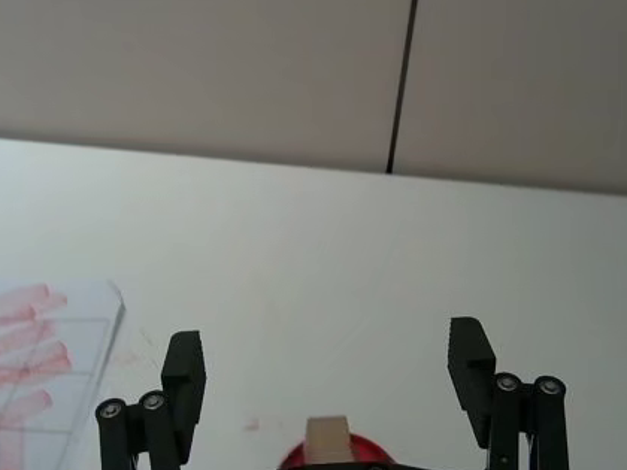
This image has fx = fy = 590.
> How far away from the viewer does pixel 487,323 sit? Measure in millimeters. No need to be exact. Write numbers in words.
three hundred fifty-seven millimetres
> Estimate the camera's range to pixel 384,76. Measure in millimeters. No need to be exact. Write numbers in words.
three hundred eighty-one millimetres
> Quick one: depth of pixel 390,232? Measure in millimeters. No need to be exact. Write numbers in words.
three hundred ninety-seven millimetres
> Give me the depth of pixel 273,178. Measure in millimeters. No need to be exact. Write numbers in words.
four hundred twenty-eight millimetres
